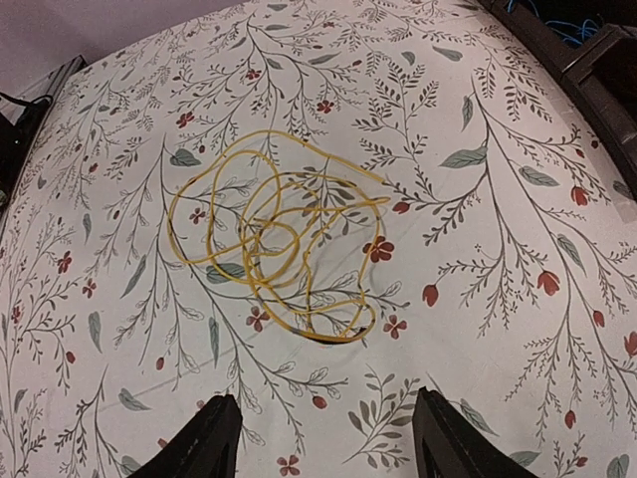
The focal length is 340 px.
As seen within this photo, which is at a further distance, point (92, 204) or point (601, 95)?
point (92, 204)

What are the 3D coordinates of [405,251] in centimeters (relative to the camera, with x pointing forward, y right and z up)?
(19.1, 4.9, -0.8)

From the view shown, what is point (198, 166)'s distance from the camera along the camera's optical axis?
246 mm

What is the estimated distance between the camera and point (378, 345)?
17.0 centimetres

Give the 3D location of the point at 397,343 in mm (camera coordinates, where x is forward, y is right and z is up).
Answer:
(168, 41, -55)

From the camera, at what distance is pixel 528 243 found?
180 mm

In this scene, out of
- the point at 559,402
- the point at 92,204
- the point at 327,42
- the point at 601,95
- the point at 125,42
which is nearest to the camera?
the point at 559,402

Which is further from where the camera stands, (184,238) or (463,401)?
(184,238)

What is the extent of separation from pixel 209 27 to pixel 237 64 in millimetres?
124

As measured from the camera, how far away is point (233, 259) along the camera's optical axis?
0.205 meters

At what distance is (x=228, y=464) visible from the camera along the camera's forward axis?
8.5cm

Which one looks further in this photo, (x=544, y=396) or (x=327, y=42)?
(x=327, y=42)

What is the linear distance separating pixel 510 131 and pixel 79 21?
0.626 metres

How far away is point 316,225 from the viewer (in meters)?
0.207

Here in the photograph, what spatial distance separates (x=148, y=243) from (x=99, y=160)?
133 mm

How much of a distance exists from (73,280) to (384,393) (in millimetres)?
240

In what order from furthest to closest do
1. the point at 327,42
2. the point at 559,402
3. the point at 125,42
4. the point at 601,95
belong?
1. the point at 125,42
2. the point at 327,42
3. the point at 601,95
4. the point at 559,402

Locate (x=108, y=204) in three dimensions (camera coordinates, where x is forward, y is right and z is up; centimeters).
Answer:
(24.6, -17.6, 2.7)

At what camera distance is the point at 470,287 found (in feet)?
0.574

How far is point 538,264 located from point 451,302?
62 mm

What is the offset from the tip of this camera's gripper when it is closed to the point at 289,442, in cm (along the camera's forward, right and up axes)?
(5.9, -1.7, -5.3)

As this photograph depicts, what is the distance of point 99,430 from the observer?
6.44 inches

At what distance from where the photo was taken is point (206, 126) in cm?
26.5

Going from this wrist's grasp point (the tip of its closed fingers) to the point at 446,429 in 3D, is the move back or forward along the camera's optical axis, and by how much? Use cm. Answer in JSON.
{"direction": "back", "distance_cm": 2.2}

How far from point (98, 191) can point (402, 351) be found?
275 mm

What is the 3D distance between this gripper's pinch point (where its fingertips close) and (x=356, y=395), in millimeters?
74

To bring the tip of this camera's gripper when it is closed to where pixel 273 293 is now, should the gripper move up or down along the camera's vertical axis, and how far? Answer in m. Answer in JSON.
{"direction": "up", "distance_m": 0.020}
